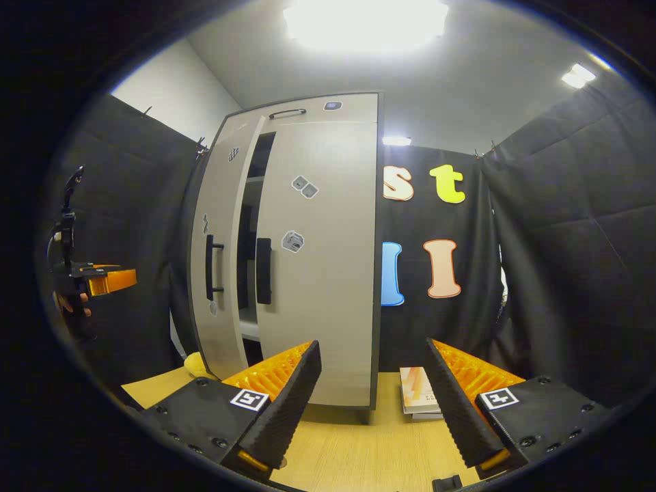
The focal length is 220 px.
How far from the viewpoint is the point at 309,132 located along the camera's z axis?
0.530 metres

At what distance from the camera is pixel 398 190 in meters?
1.069

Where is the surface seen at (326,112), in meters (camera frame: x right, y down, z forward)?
(-0.027, -0.454, 0.545)

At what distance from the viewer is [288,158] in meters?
0.524

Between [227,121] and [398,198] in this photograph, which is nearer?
[227,121]

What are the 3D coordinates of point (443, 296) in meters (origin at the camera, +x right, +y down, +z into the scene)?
(0.546, 0.281, 0.912)

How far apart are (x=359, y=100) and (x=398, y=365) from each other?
1.252 metres

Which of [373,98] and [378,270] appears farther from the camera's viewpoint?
[373,98]

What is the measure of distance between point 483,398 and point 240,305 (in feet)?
2.976

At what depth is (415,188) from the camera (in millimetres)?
1068

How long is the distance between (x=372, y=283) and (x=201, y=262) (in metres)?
0.468

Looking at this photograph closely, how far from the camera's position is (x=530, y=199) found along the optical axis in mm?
612

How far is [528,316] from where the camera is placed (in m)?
0.572

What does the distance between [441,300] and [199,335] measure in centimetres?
102.0

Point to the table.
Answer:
(357, 451)

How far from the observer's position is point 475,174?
1052 millimetres

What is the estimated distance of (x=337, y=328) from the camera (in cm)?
46.7

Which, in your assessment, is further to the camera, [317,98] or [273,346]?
[317,98]
